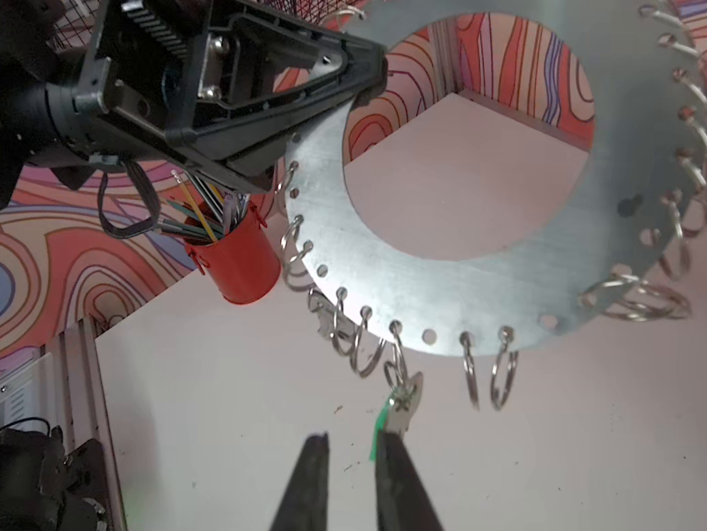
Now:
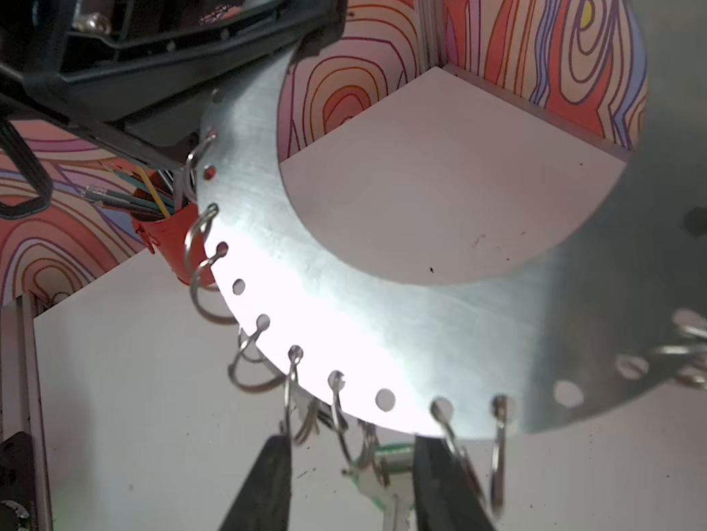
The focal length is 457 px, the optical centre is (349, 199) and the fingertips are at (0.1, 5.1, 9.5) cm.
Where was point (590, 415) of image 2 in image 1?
[562, 334]
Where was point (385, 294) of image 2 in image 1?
[426, 268]
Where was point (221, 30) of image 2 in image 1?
[300, 92]
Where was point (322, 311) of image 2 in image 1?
[383, 282]
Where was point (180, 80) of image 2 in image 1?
[271, 129]
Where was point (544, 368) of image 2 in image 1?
[532, 307]
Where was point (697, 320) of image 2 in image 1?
[626, 270]
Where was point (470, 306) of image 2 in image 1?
[484, 271]
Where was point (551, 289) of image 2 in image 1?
[535, 257]
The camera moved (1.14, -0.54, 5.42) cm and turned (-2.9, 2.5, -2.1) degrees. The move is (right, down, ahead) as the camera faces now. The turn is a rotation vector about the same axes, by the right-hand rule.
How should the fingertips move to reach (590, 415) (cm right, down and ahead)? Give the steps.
In image 1: (562, 334)
Lens distortion: small
Corrected for the turn = (562, 334) rotated by (2.9, -2.5, 2.1) degrees = (531, 314)
Disparity in y = 314 − 415 = -101 px
Pixels from centre = 314 − 199 = 115 px
Depth = (focal length × move down − pixels from centre × move ahead) ÷ disparity = (457 × (-0.54) − 115 × 5.42) ÷ (-101) = (-246.78 − 623.3) ÷ (-101) = -870.08 ÷ (-101) = 8.6 cm
Right of the camera ≈ 4.6 cm
Down from the camera ≈ 3.8 cm
From the fingertips = (right, down, depth) − fingertips = (4.6, 3.8, 8.6) − (0.1, 5.1, 9.5) = (4.5, -1.3, -0.9) cm
If I closed now, would that point be between the fingertips? maybe
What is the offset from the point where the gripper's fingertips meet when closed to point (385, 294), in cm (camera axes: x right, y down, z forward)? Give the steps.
In image 1: (426, 268)
Lens distortion: small
Corrected for the turn = (426, 268) rotated by (2.9, -2.5, 2.1) degrees = (403, 247)
Disparity in y = 247 − 294 = -47 px
Pixels from centre = 247 − 199 = 48 px
Depth = (focal length × move down − pixels from centre × move ahead) ÷ disparity = (457 × (-0.54) − 48 × 5.42) ÷ (-47) = (-246.78 − 260.16) ÷ (-47) = -506.94 ÷ (-47) = 10.8 cm
Right of the camera ≈ 0.8 cm
Down from the camera ≈ 2.1 cm
From the fingertips = (right, down, depth) − fingertips = (0.8, 2.1, 10.8) − (0.1, 5.1, 9.5) = (0.7, -3.0, 1.3) cm
If I closed now, would that point be between the fingertips? no
